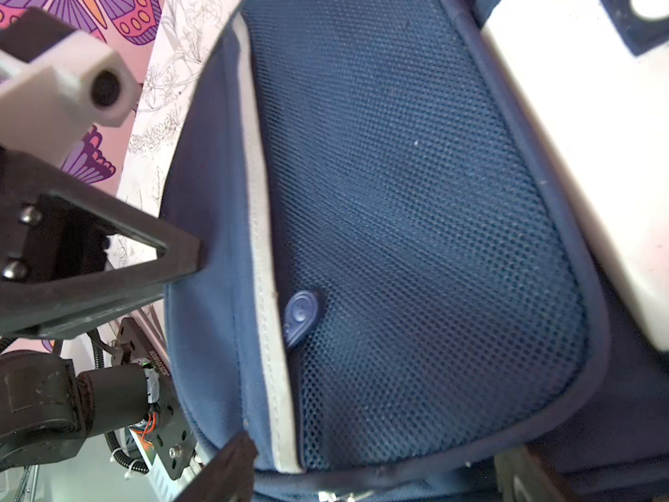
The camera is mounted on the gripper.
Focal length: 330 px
Estimate depth: point 129,96. 8.2 in
Checking: how far is point 52,178 from point 624,157? 7.9 in
I'd like the distance from the camera to point 266,190. 5.6 in
Which of the two, point 52,178 or point 580,164, is further from the camera? point 52,178
